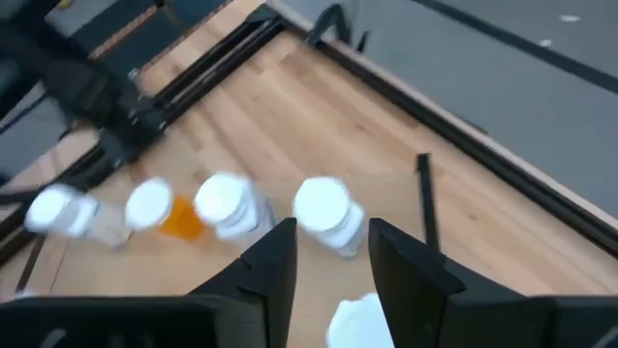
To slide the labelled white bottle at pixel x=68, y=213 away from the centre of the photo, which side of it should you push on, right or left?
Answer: Right
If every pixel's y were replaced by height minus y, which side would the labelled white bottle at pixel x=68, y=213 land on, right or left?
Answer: Left
